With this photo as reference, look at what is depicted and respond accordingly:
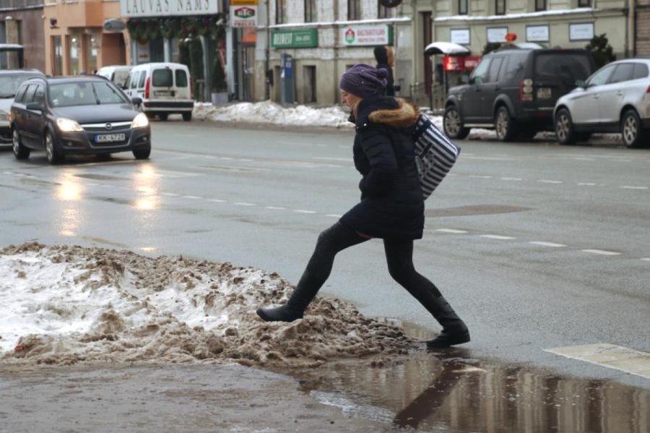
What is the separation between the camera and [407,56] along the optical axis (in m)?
50.5

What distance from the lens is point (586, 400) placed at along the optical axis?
263 inches

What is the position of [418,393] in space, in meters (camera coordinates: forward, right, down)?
(6.92, 0.44, 0.83)

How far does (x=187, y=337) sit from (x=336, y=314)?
42.4 inches

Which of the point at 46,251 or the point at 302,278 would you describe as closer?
the point at 302,278

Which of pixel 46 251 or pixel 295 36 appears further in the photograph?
pixel 295 36

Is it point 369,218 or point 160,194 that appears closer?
point 369,218

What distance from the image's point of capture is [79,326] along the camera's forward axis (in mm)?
8414

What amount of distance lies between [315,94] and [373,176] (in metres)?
48.4

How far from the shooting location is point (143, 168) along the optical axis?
2478 centimetres

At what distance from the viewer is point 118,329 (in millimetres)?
8344

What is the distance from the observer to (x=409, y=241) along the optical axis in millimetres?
8312

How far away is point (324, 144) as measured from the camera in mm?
31109

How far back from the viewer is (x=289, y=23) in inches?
2274

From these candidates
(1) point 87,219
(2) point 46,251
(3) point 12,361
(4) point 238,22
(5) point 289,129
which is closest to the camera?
(3) point 12,361

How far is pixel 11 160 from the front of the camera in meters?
28.3

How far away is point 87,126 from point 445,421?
800 inches

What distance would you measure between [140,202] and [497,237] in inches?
243

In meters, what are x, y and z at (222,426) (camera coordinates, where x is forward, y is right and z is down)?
(6.17, -0.43, 0.88)

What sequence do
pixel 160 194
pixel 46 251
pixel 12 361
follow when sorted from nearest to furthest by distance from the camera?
1. pixel 12 361
2. pixel 46 251
3. pixel 160 194

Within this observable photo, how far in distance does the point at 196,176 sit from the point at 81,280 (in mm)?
13008

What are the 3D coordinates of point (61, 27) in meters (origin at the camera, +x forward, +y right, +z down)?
(79.50, -14.22, -10.19)

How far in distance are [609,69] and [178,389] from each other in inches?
883
